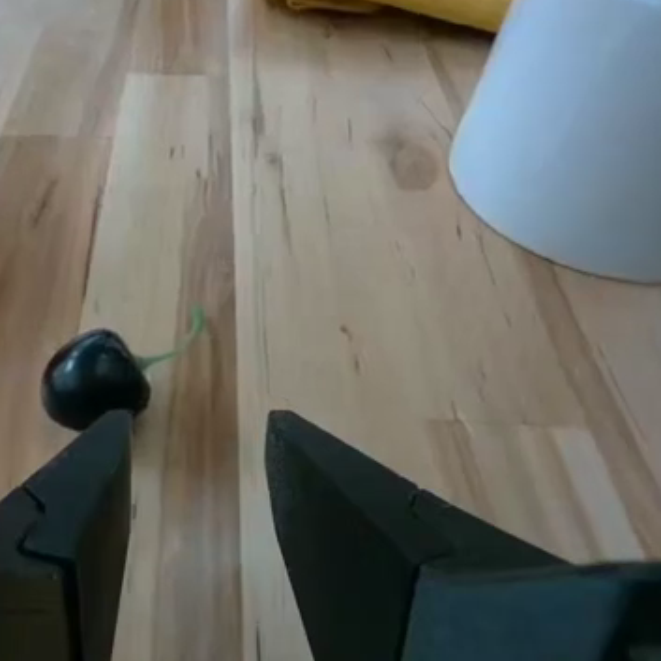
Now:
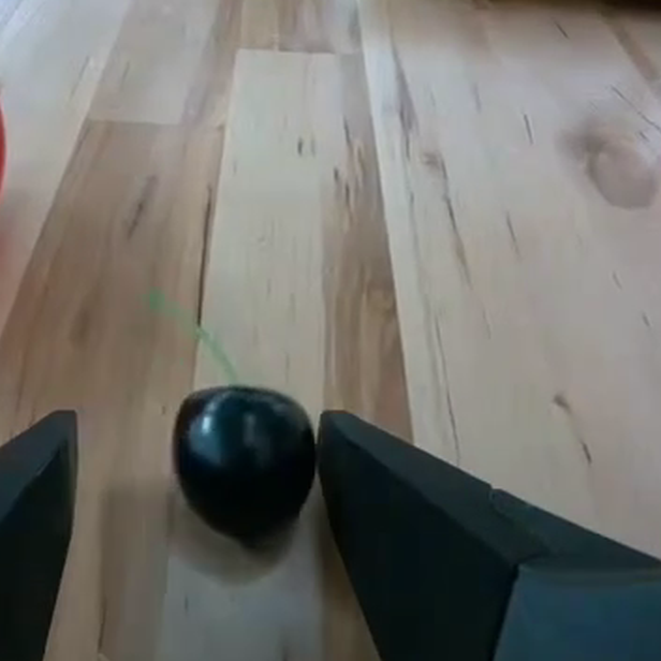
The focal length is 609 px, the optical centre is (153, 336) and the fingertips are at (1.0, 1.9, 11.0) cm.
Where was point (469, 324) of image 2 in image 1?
[286, 280]
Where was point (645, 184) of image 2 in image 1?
[429, 172]
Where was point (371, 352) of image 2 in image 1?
[213, 302]
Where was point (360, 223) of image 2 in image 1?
[213, 209]
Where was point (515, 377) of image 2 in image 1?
[315, 314]
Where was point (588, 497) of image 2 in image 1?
[355, 395]
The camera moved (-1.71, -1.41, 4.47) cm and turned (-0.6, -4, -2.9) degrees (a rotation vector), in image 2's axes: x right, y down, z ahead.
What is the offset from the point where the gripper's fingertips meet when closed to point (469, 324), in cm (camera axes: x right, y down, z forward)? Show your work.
Match in image 1: (286, 280)
Lens distortion: small
Without the rotation = (286, 280) rotated by (0.6, 4, 2.9) degrees = (334, 281)
Parallax in x = 334 - 469 = -135 px
Pixels from centre = 334 - 153 = 181 px
Depth = (focal length * move right - pixels from centre * move ahead) / parallax = (609 * (-1.71) - 181 * 4.47) / (-135) = (-1041.39 - 809.07) / (-135) = -1850.46 / (-135) = 13.7 cm
Right of the camera = (x - centre x) * depth / focal length = (469 - 153) * 13.7 / 609 = 7.1 cm
Down from the camera = (y - centre y) * depth / focal length = (324 - 336) * 13.7 / 609 = -0.3 cm
Offset = (right, down, depth) - fingertips = (7.1, -0.3, 13.7) - (1.0, 1.9, 11.0) = (6.1, -2.2, 2.7) cm
Would the fingertips close on that exact spot? no
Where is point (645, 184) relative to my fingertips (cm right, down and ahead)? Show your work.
Match in image 1: (429, 172)
Lens distortion: small
Without the rotation = (429, 172) rotated by (0.6, 4, 2.9) degrees = (491, 175)
Parallax in x = 491 - 645 = -154 px
Pixels from centre = 491 - 153 = 338 px
Depth = (focal length * move right - pixels from centre * move ahead) / parallax = (609 * (-1.71) - 338 * 4.47) / (-154) = (-1041.39 - 1510.86) / (-154) = -2552.25 / (-154) = 16.6 cm
Right of the camera: about 13.6 cm
Down from the camera: about -4.2 cm
Offset = (right, down, depth) - fingertips = (13.6, -4.2, 16.6) - (1.0, 1.9, 11.0) = (12.6, -6.1, 5.6) cm
Would the fingertips close on that exact spot? no
